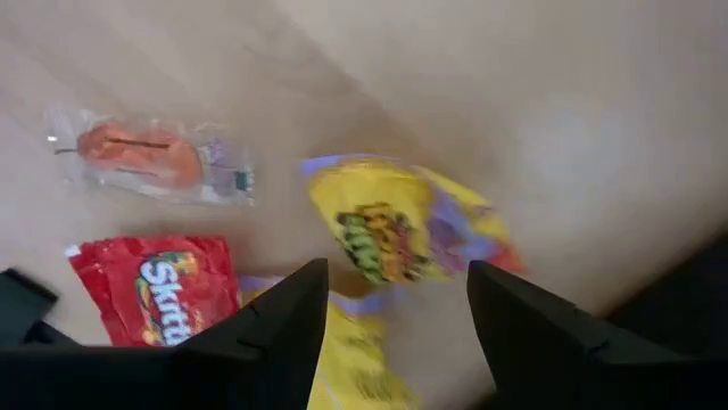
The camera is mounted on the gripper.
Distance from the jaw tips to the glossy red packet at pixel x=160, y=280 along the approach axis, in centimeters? 3.9
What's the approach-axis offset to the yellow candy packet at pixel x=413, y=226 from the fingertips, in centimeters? 1.6
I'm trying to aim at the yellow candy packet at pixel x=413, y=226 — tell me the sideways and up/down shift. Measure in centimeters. right 0.5 and up 0.7
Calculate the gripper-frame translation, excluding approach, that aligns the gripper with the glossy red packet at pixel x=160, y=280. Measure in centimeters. left 9.7 and down 2.8
